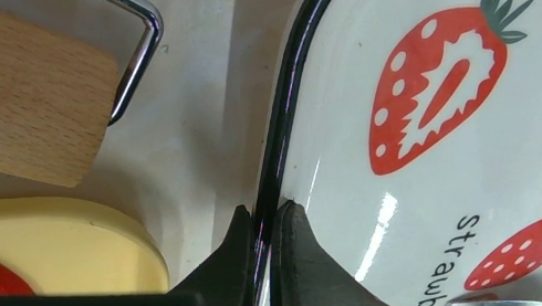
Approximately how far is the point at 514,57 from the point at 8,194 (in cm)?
15.4

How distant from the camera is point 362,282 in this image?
0.656 ft

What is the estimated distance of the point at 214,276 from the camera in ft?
0.30

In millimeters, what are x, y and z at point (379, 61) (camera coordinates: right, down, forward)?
(31, -26, 134)

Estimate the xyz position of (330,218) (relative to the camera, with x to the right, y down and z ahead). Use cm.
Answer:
(2.1, 2.3, 16.8)

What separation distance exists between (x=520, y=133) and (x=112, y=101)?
0.481 feet

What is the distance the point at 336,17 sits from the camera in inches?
4.77

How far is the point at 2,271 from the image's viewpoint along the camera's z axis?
5.29 inches

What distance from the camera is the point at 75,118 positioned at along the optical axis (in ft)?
0.30

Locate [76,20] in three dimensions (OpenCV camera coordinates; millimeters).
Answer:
(-43, -29, 105)

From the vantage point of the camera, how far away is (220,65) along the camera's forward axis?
0.12 metres

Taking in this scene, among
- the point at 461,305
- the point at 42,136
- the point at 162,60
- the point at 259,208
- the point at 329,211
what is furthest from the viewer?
the point at 461,305

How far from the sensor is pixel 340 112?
14.0cm

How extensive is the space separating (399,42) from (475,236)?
11.5 cm

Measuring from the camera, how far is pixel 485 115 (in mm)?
163

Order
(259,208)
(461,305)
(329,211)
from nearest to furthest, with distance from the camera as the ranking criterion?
(259,208) → (329,211) → (461,305)

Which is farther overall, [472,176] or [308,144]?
[472,176]

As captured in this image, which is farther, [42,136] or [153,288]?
[153,288]

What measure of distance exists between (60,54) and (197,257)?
0.304 feet

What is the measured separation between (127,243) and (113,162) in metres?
0.03

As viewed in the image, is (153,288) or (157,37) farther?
(153,288)

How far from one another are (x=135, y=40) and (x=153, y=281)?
81 millimetres

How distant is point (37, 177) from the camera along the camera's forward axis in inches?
3.76
